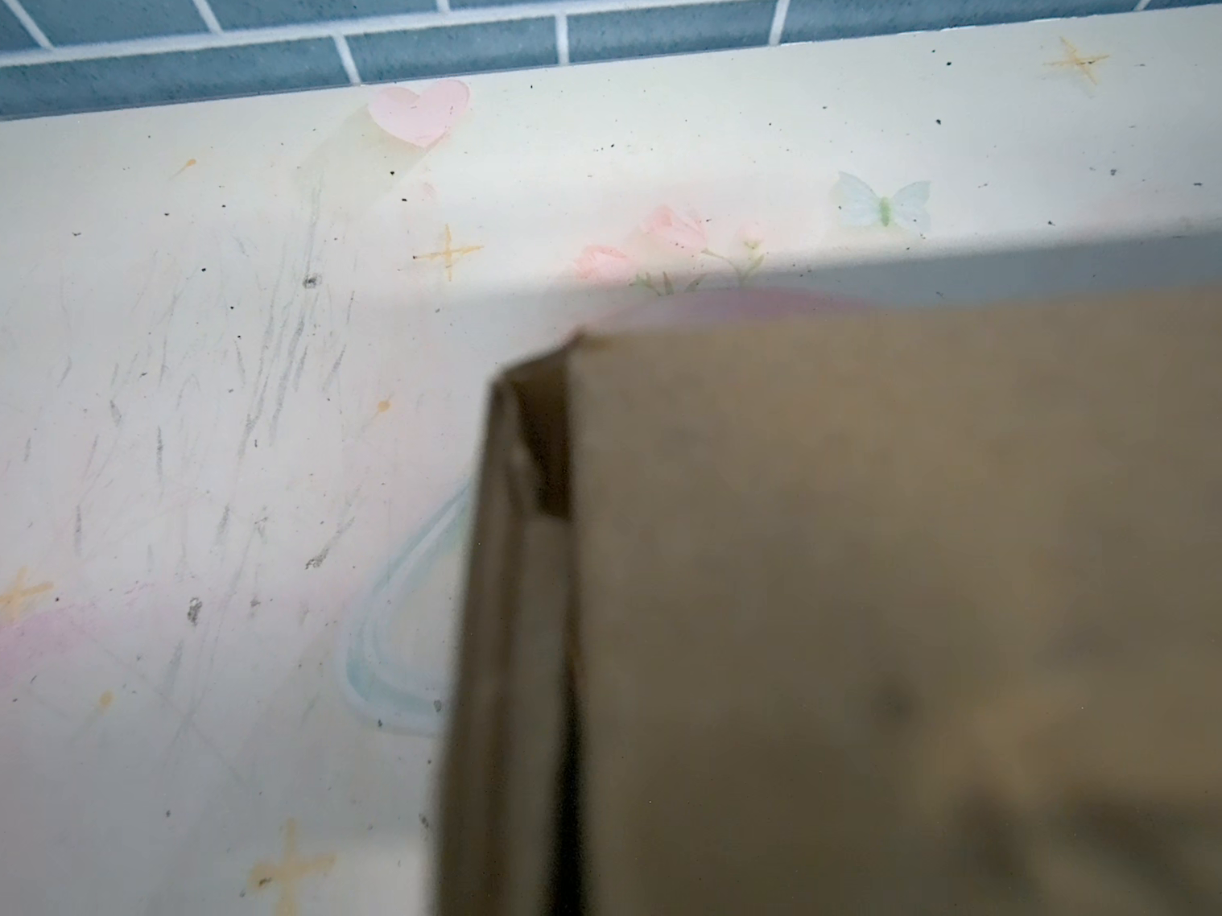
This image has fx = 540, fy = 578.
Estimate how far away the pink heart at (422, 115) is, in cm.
27.6
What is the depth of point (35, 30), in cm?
28.9
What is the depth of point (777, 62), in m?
0.284
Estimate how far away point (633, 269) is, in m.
0.235
